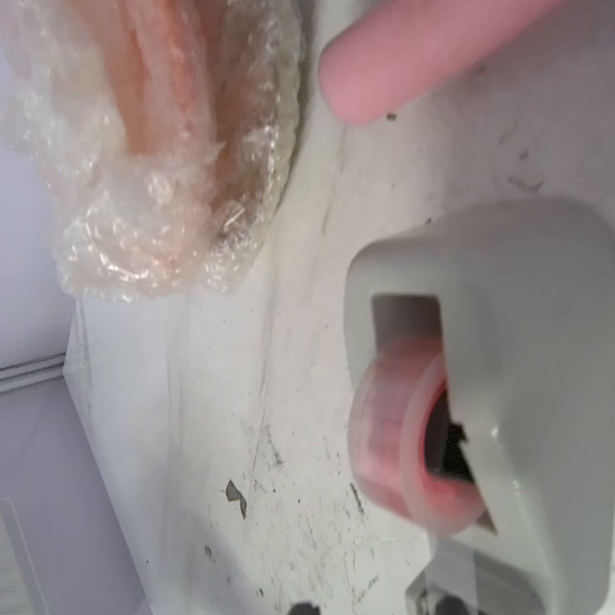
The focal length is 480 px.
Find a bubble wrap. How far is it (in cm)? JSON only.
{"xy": [146, 25], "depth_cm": 14.9}
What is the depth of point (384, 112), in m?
0.15
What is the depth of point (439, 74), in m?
0.12
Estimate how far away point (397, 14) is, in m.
0.12
